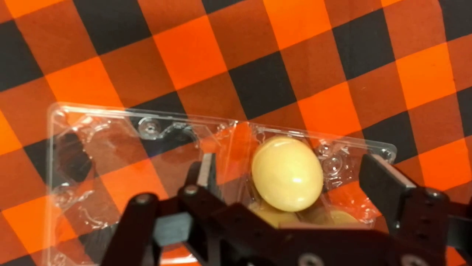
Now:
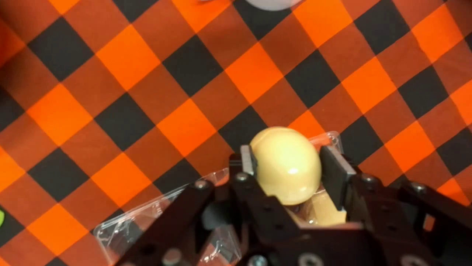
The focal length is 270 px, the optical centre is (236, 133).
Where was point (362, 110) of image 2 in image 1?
[408, 104]
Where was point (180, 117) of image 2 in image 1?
[187, 36]
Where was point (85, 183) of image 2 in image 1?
[35, 81]
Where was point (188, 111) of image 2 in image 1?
[199, 32]
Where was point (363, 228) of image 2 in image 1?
on the gripper
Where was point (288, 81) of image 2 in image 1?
[334, 37]
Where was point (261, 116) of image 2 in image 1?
[288, 69]
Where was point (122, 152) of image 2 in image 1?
[97, 57]
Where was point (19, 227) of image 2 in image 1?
out of view
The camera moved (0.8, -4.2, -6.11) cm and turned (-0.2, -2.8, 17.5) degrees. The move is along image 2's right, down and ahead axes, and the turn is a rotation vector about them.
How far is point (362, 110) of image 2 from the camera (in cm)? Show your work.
In image 1: (408, 104)
Lens distortion: small
Without the rotation = (408, 104) rotated by (0.2, 2.8, -17.5) degrees = (409, 48)
Shift in y = 48 - 110 = -62 px
Pixels from centre = 48 - 133 = -85 px
Depth = (focal length * move down - pixels from centre * move ahead) / shift = (270 * (-4.2) - (-85) * (-6.11)) / (-62) = (-1134 - 519.35) / (-62) = -1653.35 / (-62) = 26.7 cm
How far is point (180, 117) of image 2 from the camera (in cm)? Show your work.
In image 1: (187, 36)
Lens distortion: small
Without the rotation = (187, 36) rotated by (0.2, 2.8, -17.5) degrees = (174, 53)
Shift in y = 53 - 117 = -64 px
Pixels from centre = 53 - 133 = -80 px
Depth = (focal length * move down - pixels from centre * move ahead) / shift = (270 * (-4.2) - (-80) * (-6.11)) / (-64) = (-1134 - 488.8) / (-64) = -1622.8 / (-64) = 25.4 cm
